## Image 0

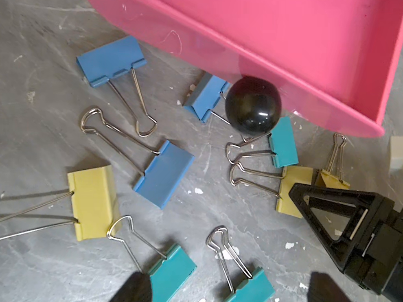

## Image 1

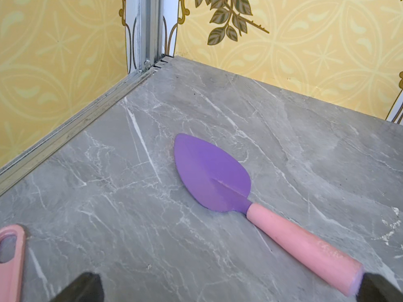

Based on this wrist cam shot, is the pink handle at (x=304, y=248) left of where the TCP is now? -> Nope
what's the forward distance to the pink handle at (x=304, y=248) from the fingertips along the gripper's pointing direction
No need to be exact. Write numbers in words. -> Ninety-five millimetres
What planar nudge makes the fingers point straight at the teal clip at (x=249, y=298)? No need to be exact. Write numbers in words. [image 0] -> Right: twenty-four millimetres, then down: one hundred sixty-two millimetres
